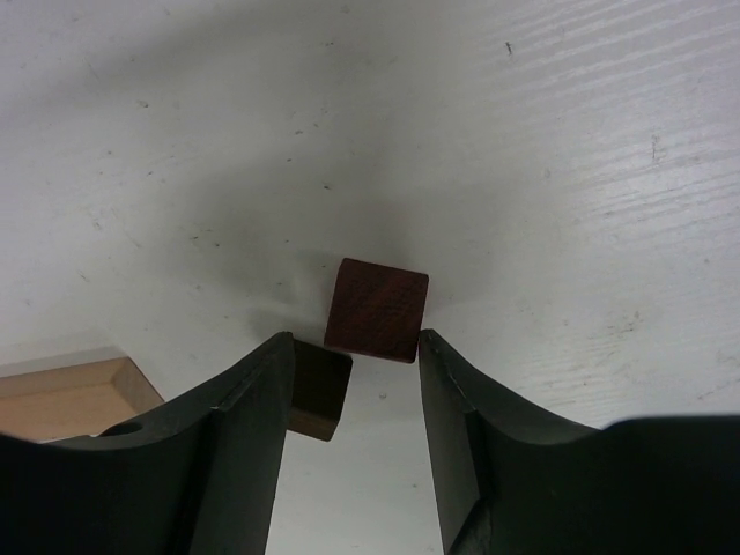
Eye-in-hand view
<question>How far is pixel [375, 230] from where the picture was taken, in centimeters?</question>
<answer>It's roughly 14.3 centimeters from the lens.</answer>
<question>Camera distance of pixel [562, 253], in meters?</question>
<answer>0.140 meters or so.</answer>
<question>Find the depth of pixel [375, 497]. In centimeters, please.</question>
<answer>Somewhere near 22.8 centimeters.</answer>
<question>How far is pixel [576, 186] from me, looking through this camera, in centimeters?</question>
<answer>12.8 centimeters or so.</answer>
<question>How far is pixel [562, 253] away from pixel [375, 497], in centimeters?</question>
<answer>It's about 15.7 centimeters.</answer>
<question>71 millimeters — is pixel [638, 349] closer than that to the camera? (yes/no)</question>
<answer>no</answer>
